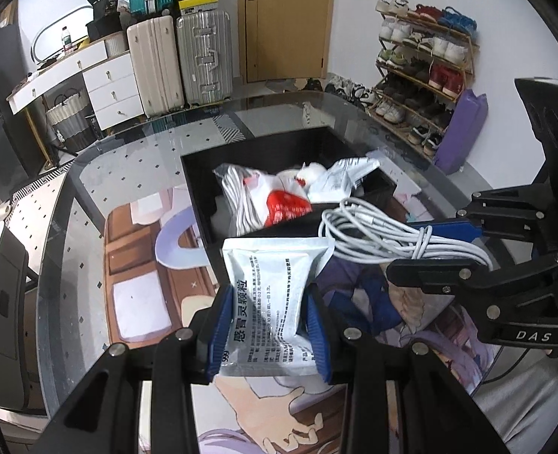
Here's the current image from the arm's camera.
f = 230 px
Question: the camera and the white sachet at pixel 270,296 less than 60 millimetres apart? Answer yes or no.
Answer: No

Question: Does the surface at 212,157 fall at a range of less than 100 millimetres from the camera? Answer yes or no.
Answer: No

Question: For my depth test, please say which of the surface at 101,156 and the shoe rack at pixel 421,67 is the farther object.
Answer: the shoe rack at pixel 421,67

